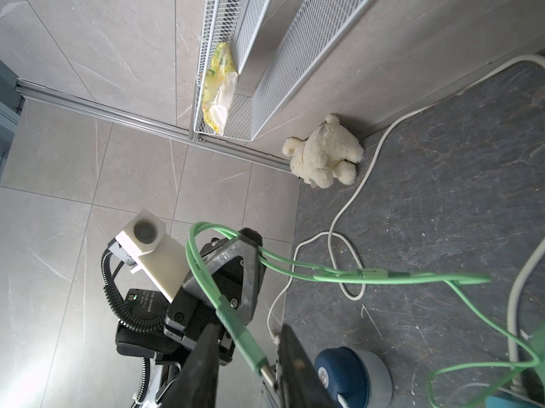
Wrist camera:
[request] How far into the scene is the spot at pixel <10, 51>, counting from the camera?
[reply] 20.0 in
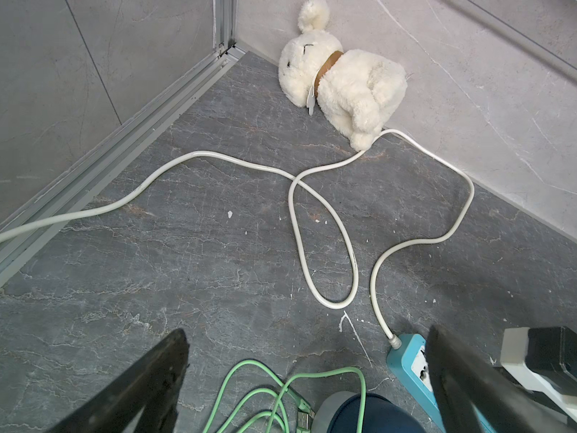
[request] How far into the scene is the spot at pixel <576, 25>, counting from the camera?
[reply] 11.9 in
